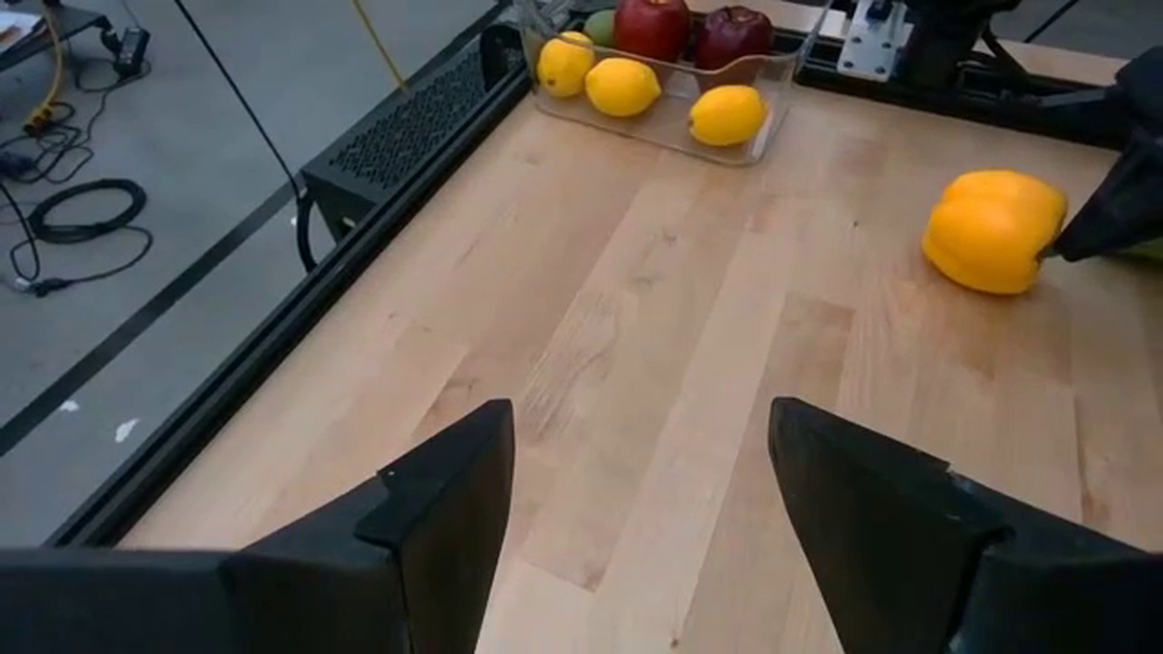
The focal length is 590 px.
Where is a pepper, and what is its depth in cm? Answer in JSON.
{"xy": [1000, 211], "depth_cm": 38.9}
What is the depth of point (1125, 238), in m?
0.359
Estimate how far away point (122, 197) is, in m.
1.832
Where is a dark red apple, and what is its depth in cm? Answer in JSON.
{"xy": [651, 33], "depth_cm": 53.2}
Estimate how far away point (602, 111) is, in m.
0.555
